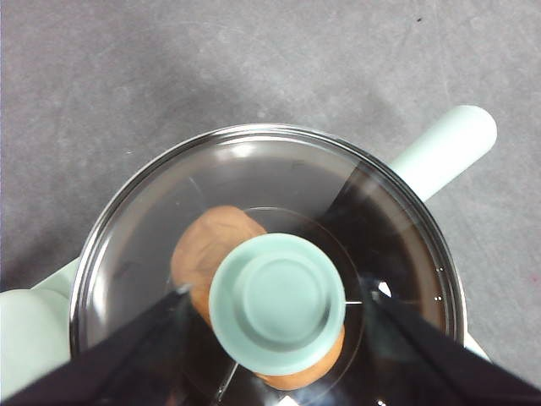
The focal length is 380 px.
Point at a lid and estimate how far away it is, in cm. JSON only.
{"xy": [266, 270], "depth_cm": 11.9}
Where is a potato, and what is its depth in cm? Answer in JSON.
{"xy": [211, 255], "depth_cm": 16.7}
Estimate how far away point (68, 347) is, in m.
0.153
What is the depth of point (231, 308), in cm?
12.8
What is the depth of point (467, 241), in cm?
32.1
